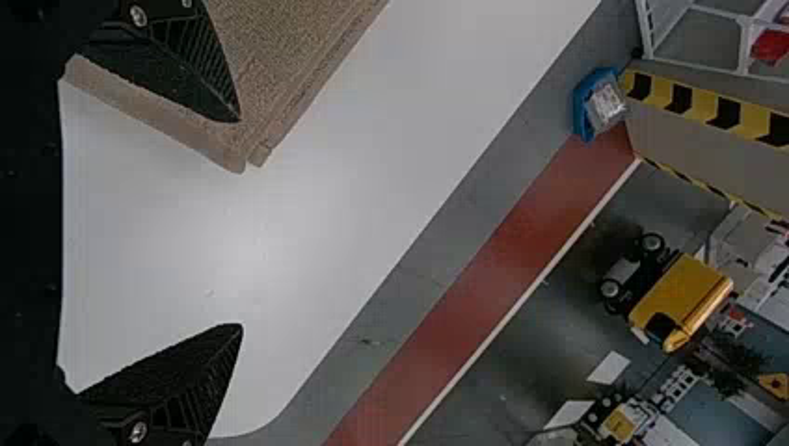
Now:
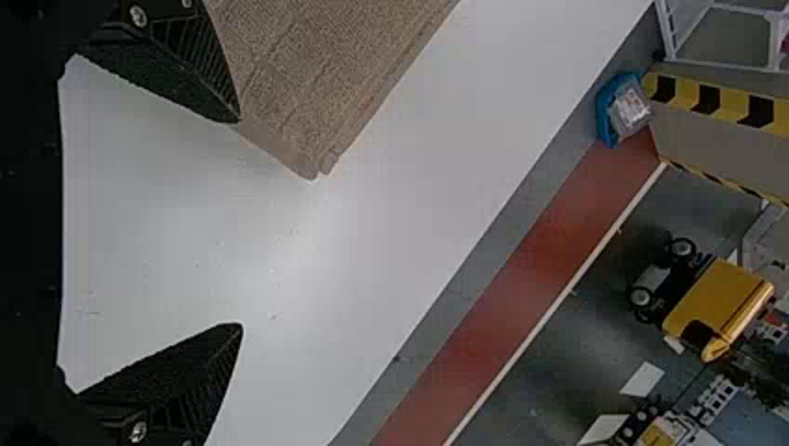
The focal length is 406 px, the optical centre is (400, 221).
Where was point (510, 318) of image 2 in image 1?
[482, 305]
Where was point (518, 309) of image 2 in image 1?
[490, 297]
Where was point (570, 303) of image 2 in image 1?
[541, 293]
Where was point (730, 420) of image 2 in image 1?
[688, 408]
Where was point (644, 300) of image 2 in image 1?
[613, 292]
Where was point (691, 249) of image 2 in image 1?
[660, 244]
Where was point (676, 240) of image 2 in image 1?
[646, 235]
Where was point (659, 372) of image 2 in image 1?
[625, 361]
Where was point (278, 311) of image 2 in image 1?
[214, 288]
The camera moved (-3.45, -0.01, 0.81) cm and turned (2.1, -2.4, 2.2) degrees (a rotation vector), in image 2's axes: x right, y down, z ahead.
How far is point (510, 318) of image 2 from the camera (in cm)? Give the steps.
Match in image 1: (482, 305)
Lens distortion: small
Corrected for the turn = (482, 305) rotated by (-2.1, 2.4, -2.2) degrees = (504, 318)
Shift in x = 504 - 510 = -6 px, too small to triangulate
Depth ≈ 240.4 cm
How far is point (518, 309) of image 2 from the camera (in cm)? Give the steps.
Match in image 1: (490, 297)
Lens distortion: small
Corrected for the turn = (490, 297) rotated by (-2.1, 2.4, -2.2) degrees = (512, 309)
Shift in x = 512 - 518 = -6 px, too small to triangulate
Depth ≈ 240.7 cm
